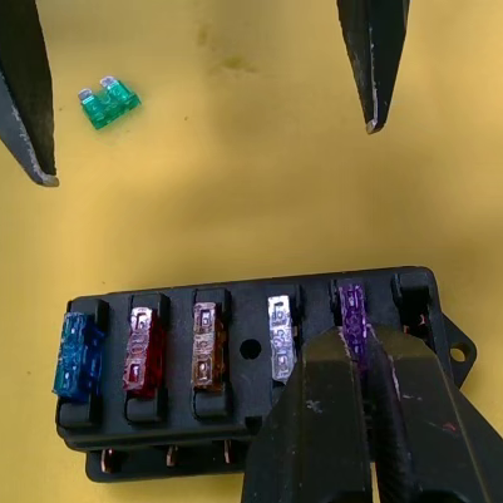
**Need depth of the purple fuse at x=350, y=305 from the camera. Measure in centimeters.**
10.7

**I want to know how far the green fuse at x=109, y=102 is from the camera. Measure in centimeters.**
16.3

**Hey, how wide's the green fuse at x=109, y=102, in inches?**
0.7

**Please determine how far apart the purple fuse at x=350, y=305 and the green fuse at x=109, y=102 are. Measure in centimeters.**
11.6

